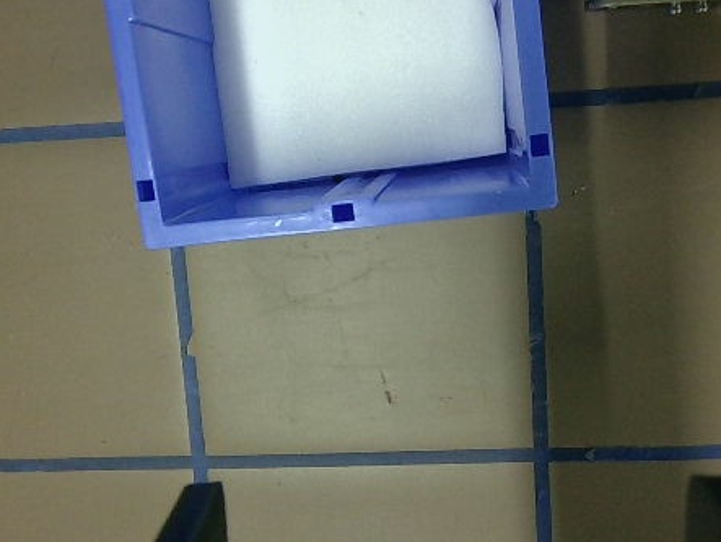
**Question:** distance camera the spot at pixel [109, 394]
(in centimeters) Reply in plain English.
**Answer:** The camera's distance to the spot at pixel [109, 394] comes out to 57.7 cm.

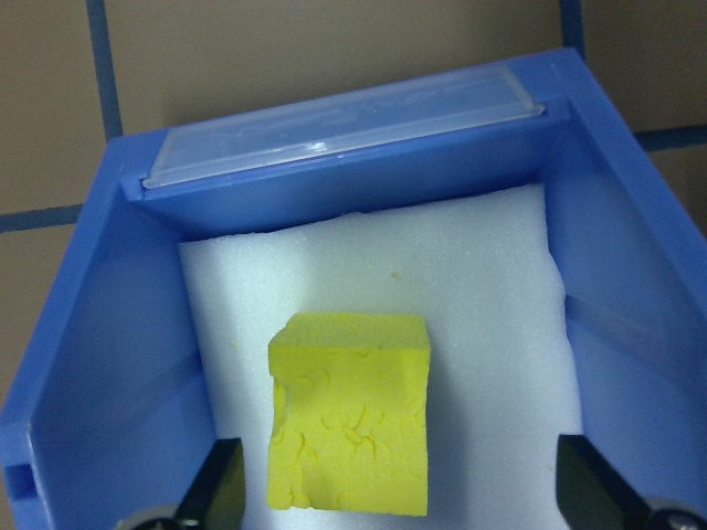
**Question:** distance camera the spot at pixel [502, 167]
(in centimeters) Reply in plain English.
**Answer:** The camera's distance to the spot at pixel [502, 167] comes out to 21.2 cm.

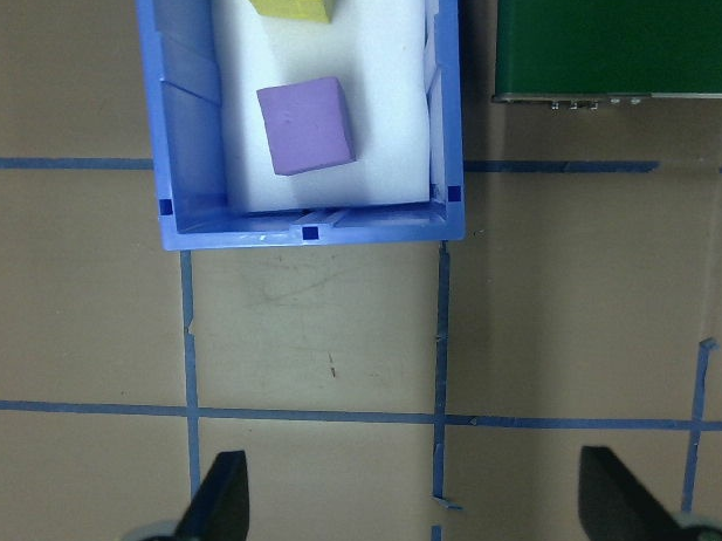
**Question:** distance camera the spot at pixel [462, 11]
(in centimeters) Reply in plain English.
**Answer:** The camera's distance to the spot at pixel [462, 11] comes out to 46.8 cm.

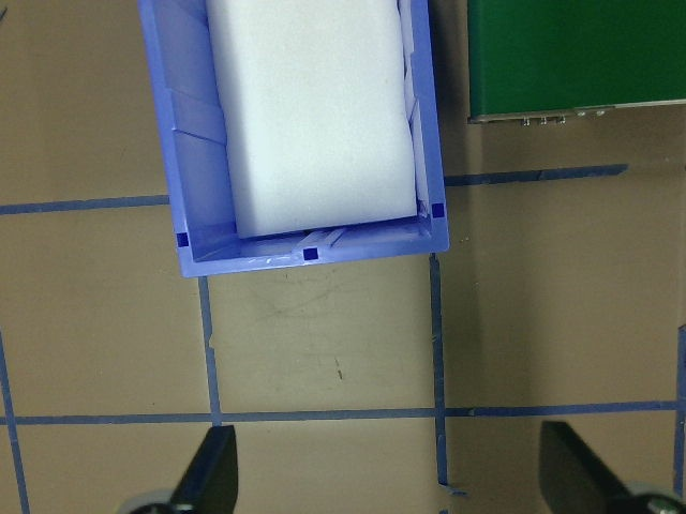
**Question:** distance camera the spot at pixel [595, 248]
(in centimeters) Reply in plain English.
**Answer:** The camera's distance to the spot at pixel [595, 248] comes out to 49.5 cm.

